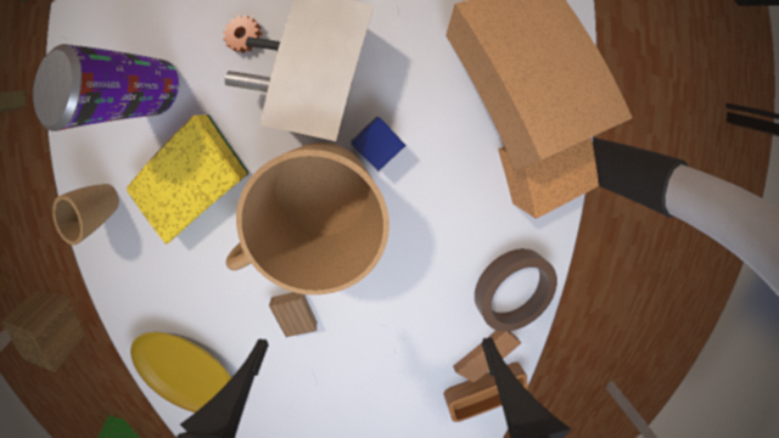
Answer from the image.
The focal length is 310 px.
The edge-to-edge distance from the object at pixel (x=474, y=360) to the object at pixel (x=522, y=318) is 7 millimetres.
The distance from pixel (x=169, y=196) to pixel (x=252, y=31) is 156 millimetres.
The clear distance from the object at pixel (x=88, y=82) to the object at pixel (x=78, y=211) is 84 millimetres.
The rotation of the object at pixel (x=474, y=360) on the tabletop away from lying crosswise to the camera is 46 degrees.
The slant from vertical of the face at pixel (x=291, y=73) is 90 degrees.
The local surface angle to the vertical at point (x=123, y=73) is 0 degrees.
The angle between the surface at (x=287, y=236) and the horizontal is 87 degrees.
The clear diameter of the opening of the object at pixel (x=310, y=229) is 91 millimetres.
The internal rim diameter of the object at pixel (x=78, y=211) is 41 millimetres.
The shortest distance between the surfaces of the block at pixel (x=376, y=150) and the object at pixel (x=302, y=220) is 4 millimetres.
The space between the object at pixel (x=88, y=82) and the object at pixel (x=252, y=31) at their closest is 54 millimetres.
